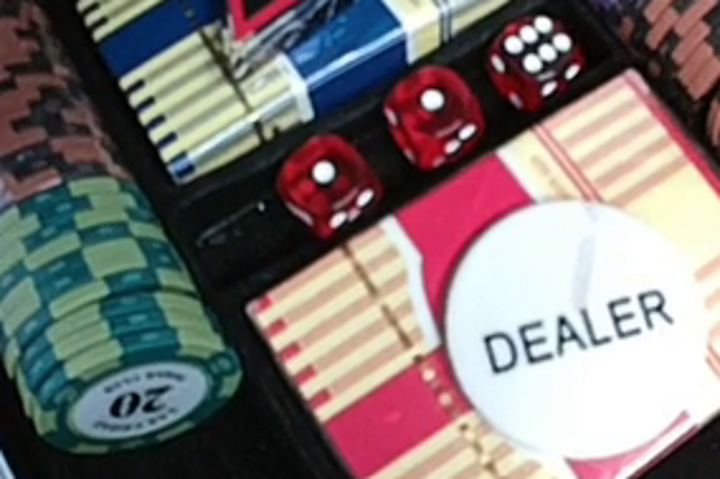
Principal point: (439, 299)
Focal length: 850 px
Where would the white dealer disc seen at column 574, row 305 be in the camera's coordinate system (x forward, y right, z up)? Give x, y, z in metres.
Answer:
(0.150, 0.024, -0.001)
